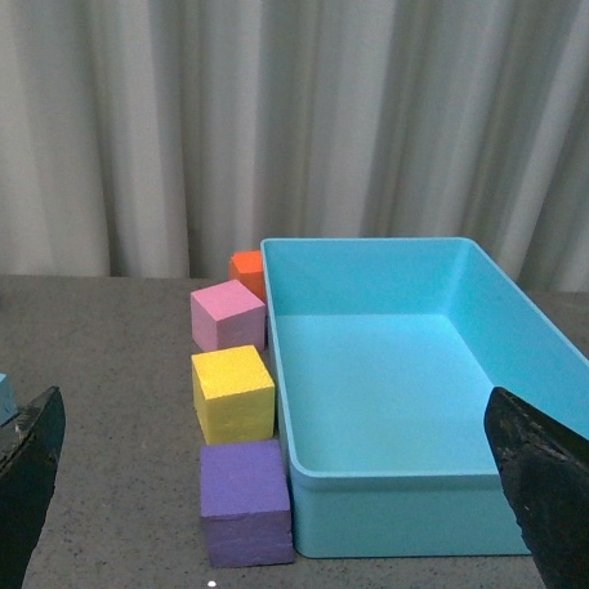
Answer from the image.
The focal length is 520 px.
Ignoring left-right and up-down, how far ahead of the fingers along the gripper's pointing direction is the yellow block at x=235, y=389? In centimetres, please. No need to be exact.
25 cm in the pointing direction.

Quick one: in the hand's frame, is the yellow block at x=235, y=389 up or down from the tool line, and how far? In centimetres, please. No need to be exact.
It's 22 cm down.

